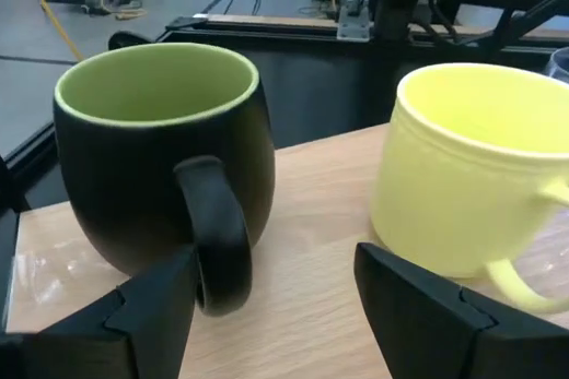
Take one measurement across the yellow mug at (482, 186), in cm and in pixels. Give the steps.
Real size ≈ 11.4 cm
Opposite edges: (482, 63), (482, 277)
Size in pixels = 277 − 63 = 214 px
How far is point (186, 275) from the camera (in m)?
0.091
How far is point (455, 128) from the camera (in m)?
0.202
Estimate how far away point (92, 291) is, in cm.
20.0
